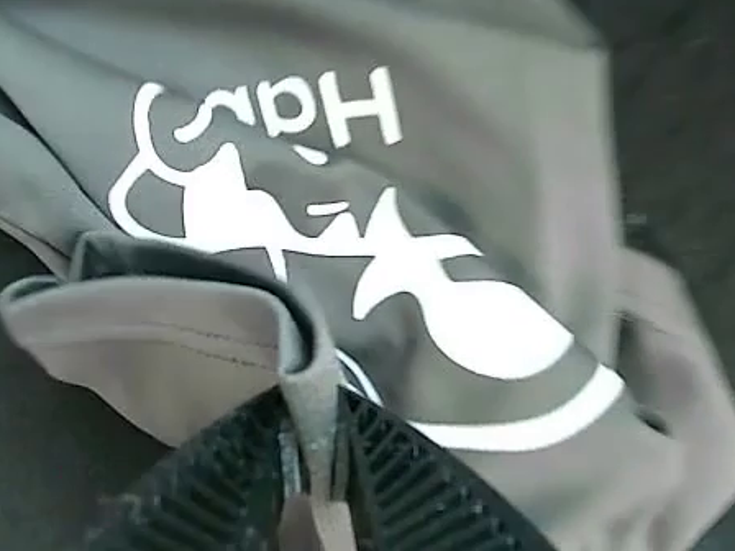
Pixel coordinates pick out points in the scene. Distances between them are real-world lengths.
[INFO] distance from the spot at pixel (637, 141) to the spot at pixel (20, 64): 0.161 m.
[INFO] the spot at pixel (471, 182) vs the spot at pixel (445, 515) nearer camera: The spot at pixel (445, 515).
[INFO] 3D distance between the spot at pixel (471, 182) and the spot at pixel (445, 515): 0.103 m.
